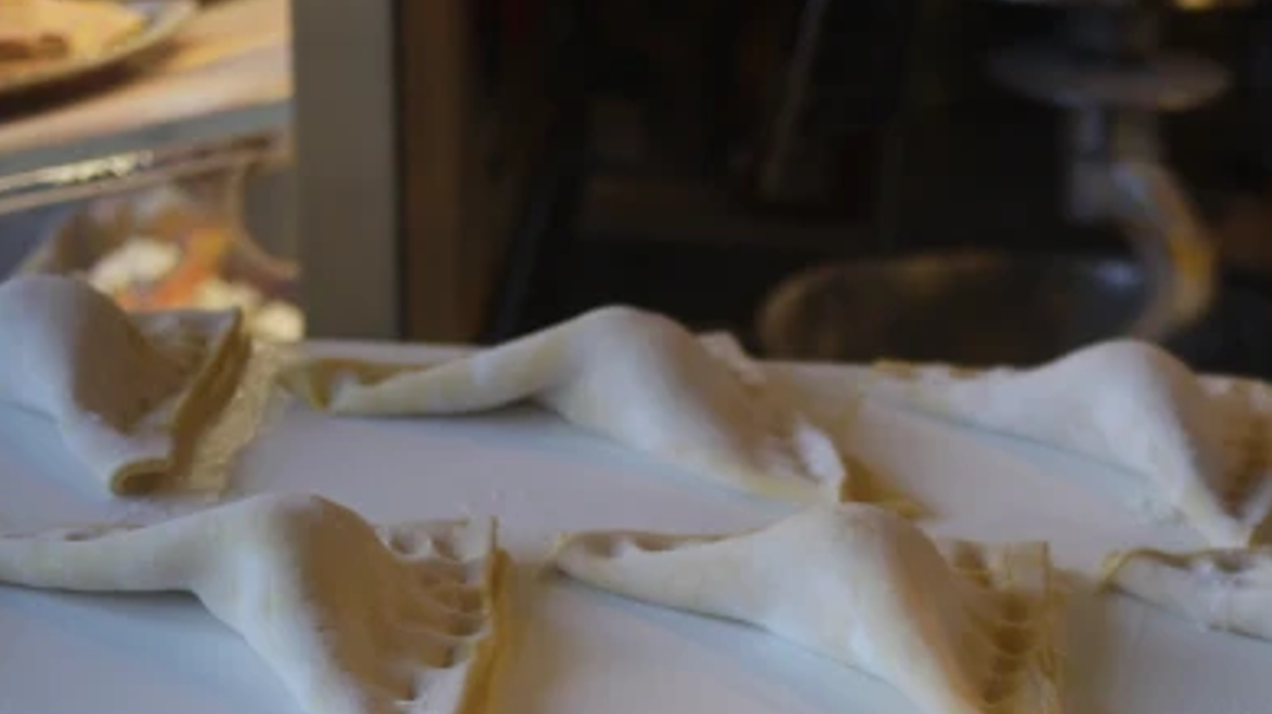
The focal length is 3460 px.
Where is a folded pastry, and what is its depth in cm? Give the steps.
Position in the image: (618, 399)
Endpoints: (304, 366), (833, 445)
Span in the image = √((833 − 304)² + (445 − 366)²) = 535 px
Real span ≈ 16.6 cm
Depth = focal length × real span / span in the image = 3460 × 16.6 / 535 = 107.4 cm
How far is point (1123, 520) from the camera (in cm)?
107.1
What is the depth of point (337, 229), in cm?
158.4
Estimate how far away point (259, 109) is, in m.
1.510
